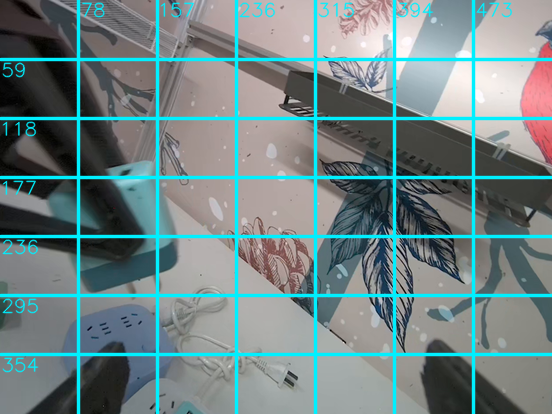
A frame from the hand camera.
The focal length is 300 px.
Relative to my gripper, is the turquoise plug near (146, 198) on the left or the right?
left

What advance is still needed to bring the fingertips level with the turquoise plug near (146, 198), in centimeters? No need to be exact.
It's 5 centimetres.

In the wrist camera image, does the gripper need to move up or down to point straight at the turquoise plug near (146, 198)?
Nudge it up.

